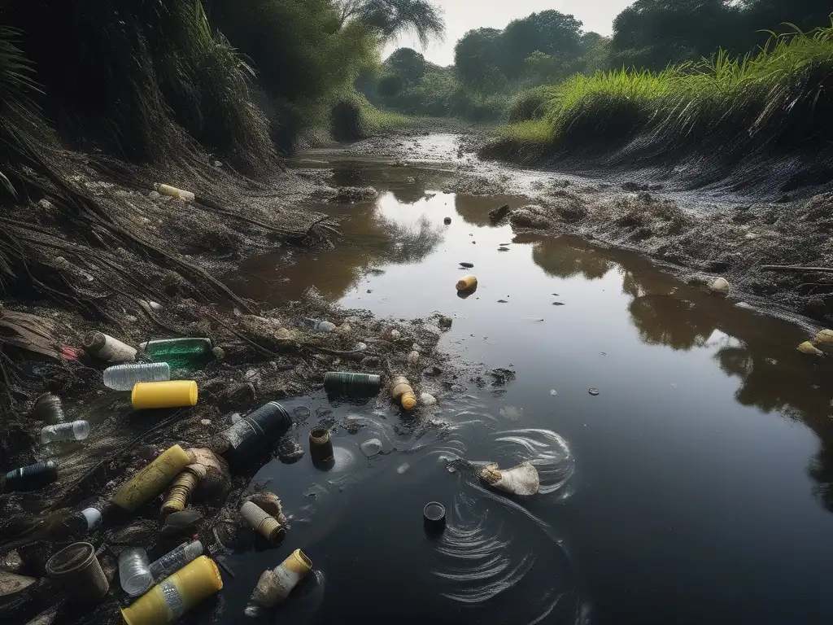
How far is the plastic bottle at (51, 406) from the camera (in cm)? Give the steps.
Edges: (48, 392), (48, 424)
Real size ≈ 16.7 cm
Apparent size = 424 − 392 = 32 px
Focal length ≈ 450 px
Distance from the camera = focal length × real size ÷ apparent size = 450 × 16.7 ÷ 32 = 234.8 cm
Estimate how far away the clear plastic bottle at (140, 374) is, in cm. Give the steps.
Edges: (102, 380), (171, 371)
Real size ≈ 41.0 cm
Apparent size = √((171 − 102)² + (380 − 371)²) = 70 px
Distance from the camera = focal length × real size ÷ apparent size = 450 × 41.0 ÷ 70 = 263.6 cm
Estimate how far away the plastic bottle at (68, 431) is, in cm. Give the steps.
Edges: (40, 433), (90, 429)
Real size ≈ 25.4 cm
Apparent size = √((90 − 40)² + (433 − 429)²) = 50 px
Distance from the camera = focal length × real size ÷ apparent size = 450 × 25.4 ÷ 50 = 228.6 cm
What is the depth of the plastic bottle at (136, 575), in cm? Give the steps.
Edges: (135, 547), (135, 597)
Real size ≈ 19.2 cm
Apparent size = 597 − 547 = 50 px
Distance from the camera = focal length × real size ÷ apparent size = 450 × 19.2 ÷ 50 = 172.8 cm
